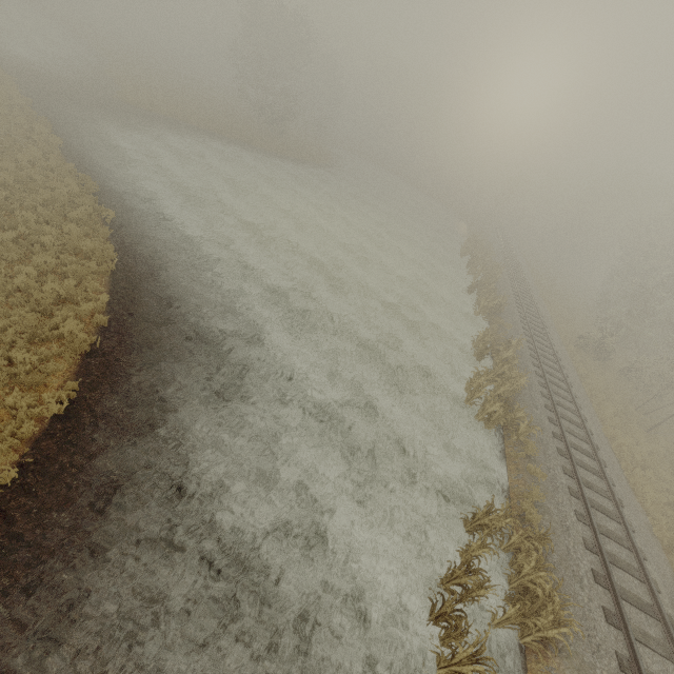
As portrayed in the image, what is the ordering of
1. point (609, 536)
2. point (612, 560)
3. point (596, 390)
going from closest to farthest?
1. point (612, 560)
2. point (609, 536)
3. point (596, 390)

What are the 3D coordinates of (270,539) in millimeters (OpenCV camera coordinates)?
(-1581, 4794, 7969)

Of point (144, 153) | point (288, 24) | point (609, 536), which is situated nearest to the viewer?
point (609, 536)

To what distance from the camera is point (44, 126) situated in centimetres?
1825

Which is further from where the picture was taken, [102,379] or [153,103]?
[153,103]

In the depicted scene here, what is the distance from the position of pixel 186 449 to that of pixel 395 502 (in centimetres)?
617

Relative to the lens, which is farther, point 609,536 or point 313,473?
point 609,536

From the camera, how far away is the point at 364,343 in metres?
16.0

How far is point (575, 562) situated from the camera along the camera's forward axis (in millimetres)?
9992

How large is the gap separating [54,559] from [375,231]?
1162 inches

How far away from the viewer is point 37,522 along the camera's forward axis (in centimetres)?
646

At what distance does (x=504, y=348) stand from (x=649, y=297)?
695 inches

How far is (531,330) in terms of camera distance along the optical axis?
2333 centimetres

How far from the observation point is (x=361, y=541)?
8.83 meters

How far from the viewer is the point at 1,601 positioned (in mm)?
5562

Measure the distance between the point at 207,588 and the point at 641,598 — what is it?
476 inches

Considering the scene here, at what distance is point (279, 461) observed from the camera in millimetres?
9570

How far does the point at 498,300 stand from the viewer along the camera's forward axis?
25.4 meters

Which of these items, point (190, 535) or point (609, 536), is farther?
point (609, 536)

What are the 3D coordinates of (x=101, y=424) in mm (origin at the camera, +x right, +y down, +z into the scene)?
(-5789, 2163, 8289)

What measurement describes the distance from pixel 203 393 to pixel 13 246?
7825 millimetres
